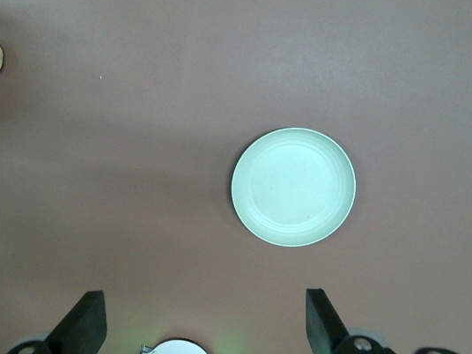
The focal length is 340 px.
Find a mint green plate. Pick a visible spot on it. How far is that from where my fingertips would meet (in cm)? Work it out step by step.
Where the fingertips would meet: at (206, 296), depth ≈ 16.4 cm
Mint green plate: at (293, 179), depth ≈ 62.8 cm
Forward = object depth - fingertip depth = 62.8 - 16.4 = 46.4 cm
Right of the fingertips ≈ 13.1 cm
Down from the fingertips ≈ -4.7 cm
Straight-line distance = sqrt(forward^2 + right^2 + down^2) = sqrt(46.4^2 + 13.1^2 + (-4.7)^2) = 48.4 cm
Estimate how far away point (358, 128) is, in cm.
60.4
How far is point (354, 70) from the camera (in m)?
0.584
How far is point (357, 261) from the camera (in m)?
0.658
